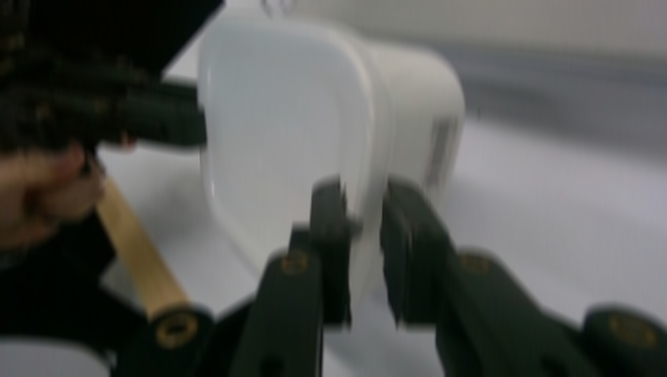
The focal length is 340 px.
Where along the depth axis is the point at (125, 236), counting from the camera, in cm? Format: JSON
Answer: {"value_cm": 35.6}
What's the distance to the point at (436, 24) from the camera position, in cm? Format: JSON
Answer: {"value_cm": 23.0}
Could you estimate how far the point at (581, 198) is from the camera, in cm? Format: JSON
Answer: {"value_cm": 15.2}
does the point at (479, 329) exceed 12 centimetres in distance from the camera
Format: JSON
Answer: {"value": false}
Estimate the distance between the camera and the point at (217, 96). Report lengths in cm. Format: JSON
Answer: {"value_cm": 17.5}
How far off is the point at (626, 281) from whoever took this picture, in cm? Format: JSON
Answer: {"value_cm": 13.1}
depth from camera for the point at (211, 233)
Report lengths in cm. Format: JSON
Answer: {"value_cm": 26.4}
